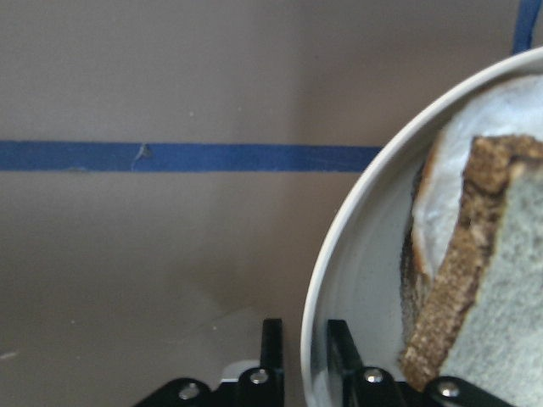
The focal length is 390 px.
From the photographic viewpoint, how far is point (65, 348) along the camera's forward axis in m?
0.15

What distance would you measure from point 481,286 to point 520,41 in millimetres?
99

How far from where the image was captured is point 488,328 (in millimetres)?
119

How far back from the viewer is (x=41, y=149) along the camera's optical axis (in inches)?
5.06

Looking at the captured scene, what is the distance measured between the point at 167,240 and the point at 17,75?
7.1 cm

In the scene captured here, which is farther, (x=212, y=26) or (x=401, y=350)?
(x=401, y=350)

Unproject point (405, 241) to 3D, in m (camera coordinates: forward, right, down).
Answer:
(0.149, 0.050, 0.014)

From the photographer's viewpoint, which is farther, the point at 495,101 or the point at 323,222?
the point at 323,222

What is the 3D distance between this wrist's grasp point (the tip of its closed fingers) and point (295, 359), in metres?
0.01

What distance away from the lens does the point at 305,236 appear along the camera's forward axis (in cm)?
15.2

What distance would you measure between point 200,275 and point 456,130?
0.10 metres

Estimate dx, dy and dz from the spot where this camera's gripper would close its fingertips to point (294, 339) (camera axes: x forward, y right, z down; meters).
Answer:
(0.002, -0.004, -0.002)

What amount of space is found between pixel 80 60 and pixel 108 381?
0.12 metres

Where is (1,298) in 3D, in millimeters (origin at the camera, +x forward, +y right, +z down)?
(138, -96, 33)

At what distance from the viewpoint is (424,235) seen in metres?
0.13

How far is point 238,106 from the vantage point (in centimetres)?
13.6

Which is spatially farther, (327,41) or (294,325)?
(294,325)

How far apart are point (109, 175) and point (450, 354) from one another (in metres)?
0.12

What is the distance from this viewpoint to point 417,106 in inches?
5.80

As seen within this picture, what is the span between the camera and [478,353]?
12.2cm

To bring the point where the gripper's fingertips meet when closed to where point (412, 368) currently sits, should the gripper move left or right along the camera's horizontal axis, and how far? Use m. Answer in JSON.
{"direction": "right", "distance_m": 0.034}

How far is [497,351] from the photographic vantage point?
0.12 meters

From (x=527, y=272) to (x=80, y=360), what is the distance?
0.511 feet

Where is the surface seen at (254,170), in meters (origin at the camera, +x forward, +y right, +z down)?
(0.143, -0.007, -0.012)
